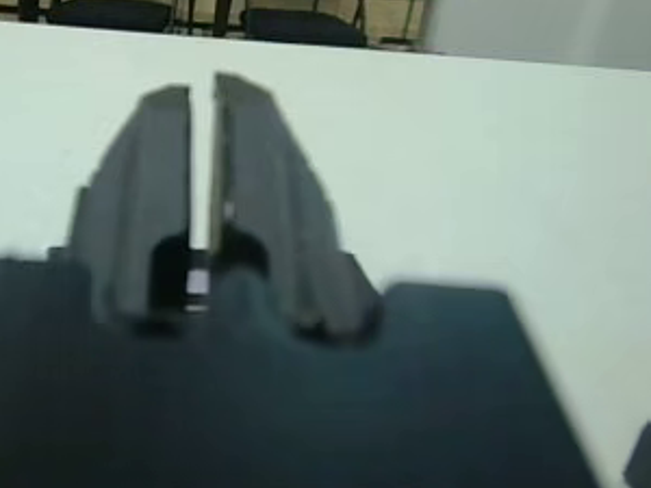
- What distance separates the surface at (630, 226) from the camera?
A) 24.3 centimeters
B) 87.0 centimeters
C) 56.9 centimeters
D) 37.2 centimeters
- D
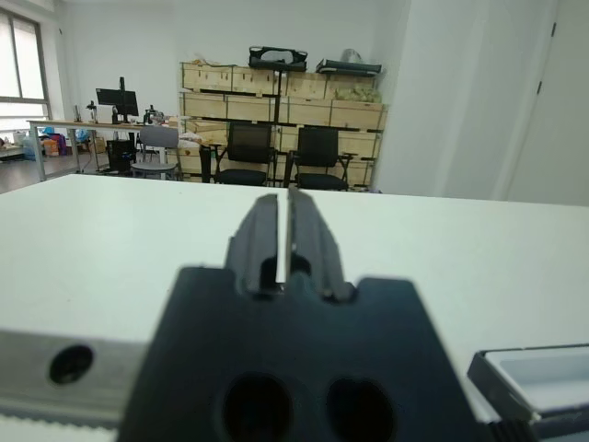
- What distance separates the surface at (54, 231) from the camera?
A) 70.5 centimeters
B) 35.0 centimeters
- B
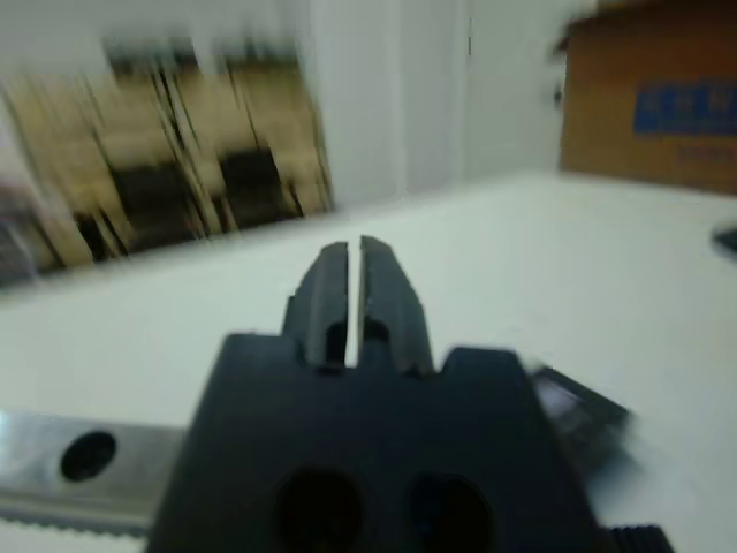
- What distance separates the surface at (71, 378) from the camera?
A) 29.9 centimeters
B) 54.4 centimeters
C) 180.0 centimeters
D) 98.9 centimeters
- A
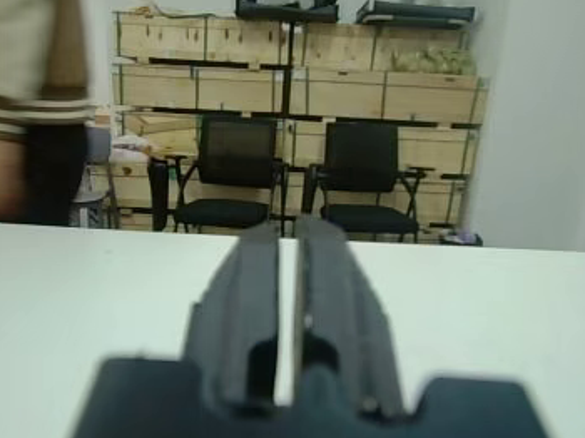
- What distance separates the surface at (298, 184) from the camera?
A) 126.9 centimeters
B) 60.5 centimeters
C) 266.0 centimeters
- C
